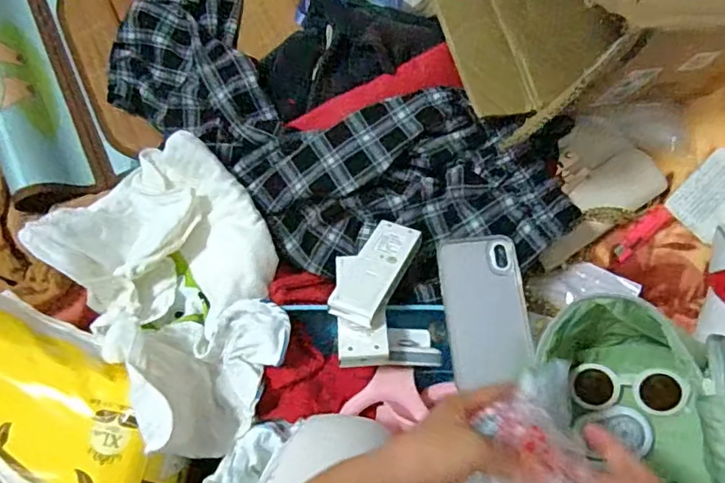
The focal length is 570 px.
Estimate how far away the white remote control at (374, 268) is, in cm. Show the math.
Opposite edges: (394, 223), (341, 318)
Physical size parallel to the image plane: about 10.5 cm
Size in the image = sqrt((394 - 341)^2 + (318 - 223)^2) = 109 px
Depth = focal length * physical size / size in the image = 570 * 10.5 / 109 = 54.9 cm
